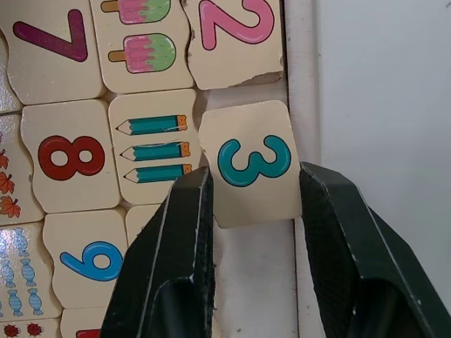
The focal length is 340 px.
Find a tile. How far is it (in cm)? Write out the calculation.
Pixel: (232, 11)
Endpoints: (191, 27), (279, 19)
Apparent span = √((279 - 191)² + (27 - 19)²) = 88 px
Actual span ≈ 2.6 cm
Depth = focal length · actual span / apparent span = 340 · 2.6 / 88 = 10.0 cm
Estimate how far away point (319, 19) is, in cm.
9.8
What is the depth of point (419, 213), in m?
0.111
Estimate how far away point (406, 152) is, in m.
0.107
